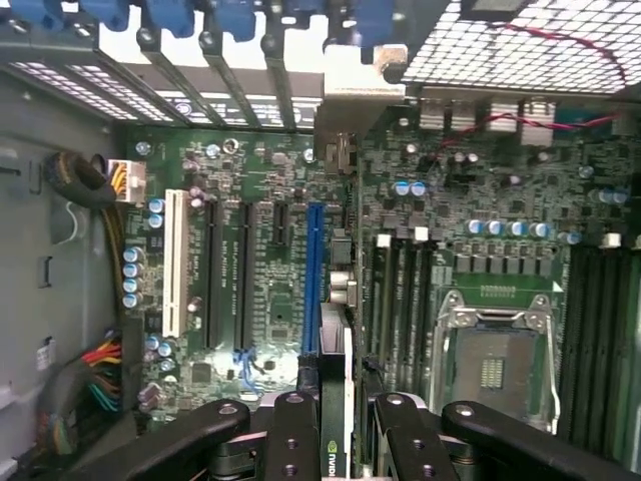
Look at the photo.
Could you tell me how far apart pixel x=151, y=451 and pixel x=447, y=218 really are? Tell me briefly.
Estimated: 20.5 centimetres.

Tell me how far into the scene pixel x=447, y=218 sits, measured from the camera. Tell me briefly.
Approximately 24.2 centimetres.

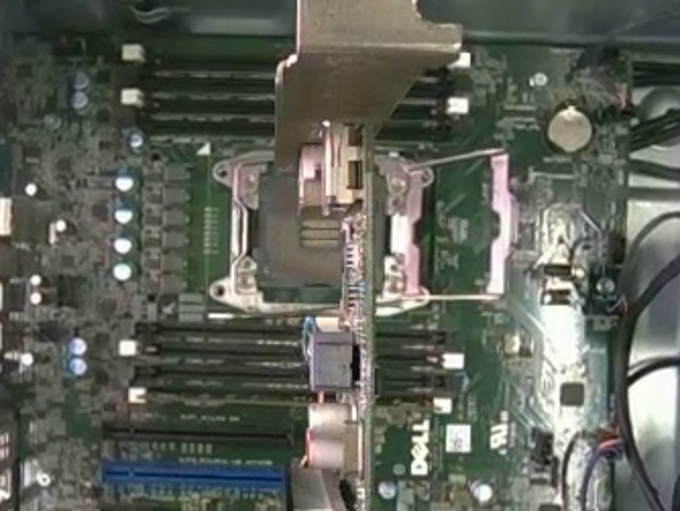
Could you tell me how far apart pixel x=452, y=112 and pixel x=119, y=45 really are? Tell me briefly.
Estimated: 15.7 centimetres.

Tell me how far into the scene pixel x=106, y=302 sits, measured from the camera. Tell me briefly.
Approximately 37.5 centimetres.

